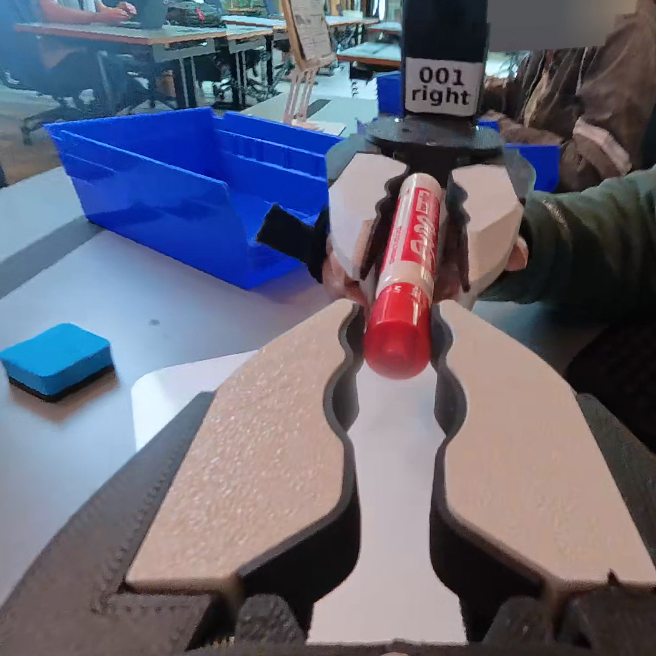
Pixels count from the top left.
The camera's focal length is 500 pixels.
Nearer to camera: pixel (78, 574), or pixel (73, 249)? pixel (78, 574)
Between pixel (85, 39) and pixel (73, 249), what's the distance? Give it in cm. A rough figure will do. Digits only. 338
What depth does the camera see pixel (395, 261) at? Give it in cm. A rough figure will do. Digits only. 15
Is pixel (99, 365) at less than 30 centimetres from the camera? no
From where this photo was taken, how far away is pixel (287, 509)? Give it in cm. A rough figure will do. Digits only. 7
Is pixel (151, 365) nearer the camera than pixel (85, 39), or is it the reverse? pixel (151, 365)
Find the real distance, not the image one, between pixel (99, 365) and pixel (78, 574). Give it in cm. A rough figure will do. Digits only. 33
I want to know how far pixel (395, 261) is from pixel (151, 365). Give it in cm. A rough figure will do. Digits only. 28
